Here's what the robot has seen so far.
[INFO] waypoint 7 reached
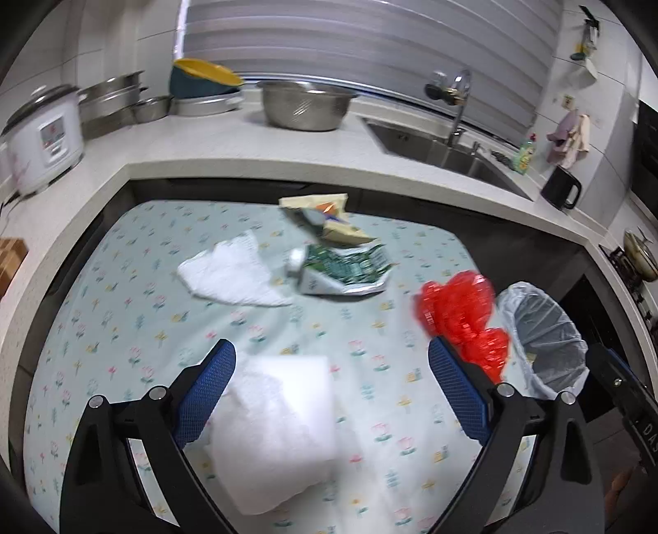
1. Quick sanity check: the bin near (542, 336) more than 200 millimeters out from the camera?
Yep
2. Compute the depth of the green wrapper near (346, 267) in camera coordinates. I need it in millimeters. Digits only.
322
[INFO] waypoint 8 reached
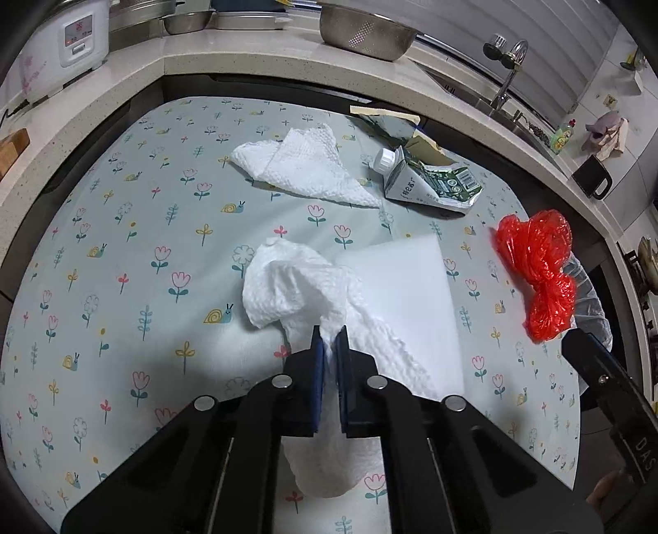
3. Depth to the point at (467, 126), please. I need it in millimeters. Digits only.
375
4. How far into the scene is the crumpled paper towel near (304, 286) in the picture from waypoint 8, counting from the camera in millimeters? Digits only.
129
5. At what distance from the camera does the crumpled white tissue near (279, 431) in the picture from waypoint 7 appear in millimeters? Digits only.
168
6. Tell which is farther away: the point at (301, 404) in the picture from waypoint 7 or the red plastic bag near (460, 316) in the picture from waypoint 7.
red plastic bag near (460, 316) in the picture from waypoint 7
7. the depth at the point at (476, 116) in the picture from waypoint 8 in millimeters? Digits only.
380
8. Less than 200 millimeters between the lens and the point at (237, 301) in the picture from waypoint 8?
Yep
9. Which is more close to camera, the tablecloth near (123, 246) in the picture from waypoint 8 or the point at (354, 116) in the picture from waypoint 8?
tablecloth near (123, 246) in the picture from waypoint 8
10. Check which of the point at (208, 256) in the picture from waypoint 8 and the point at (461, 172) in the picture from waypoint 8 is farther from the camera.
point at (461, 172) in the picture from waypoint 8
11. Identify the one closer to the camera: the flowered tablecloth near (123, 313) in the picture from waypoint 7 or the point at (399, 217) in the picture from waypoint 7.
flowered tablecloth near (123, 313) in the picture from waypoint 7
